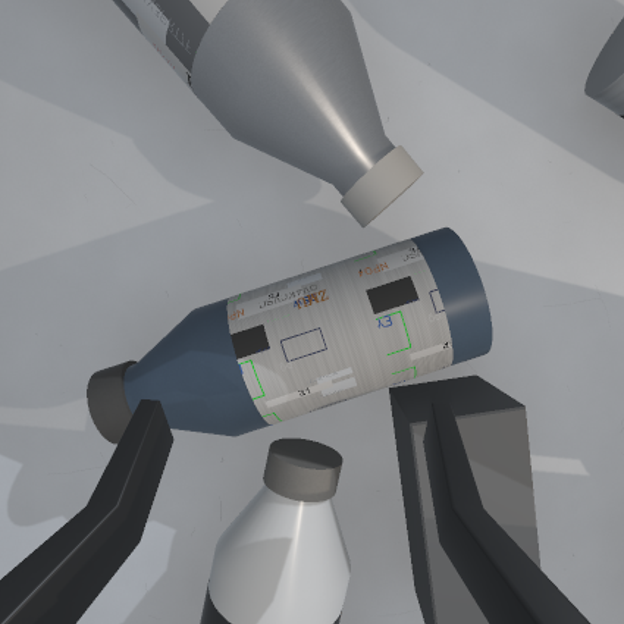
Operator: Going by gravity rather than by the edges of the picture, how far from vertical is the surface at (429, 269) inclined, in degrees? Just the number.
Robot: 58
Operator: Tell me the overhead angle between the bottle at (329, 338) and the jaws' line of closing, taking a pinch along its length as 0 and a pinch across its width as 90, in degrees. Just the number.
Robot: 19
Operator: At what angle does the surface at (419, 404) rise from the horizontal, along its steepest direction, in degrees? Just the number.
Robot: 90
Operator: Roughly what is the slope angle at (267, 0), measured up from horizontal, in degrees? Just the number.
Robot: 7
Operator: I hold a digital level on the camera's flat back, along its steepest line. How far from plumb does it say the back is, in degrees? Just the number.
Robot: 85
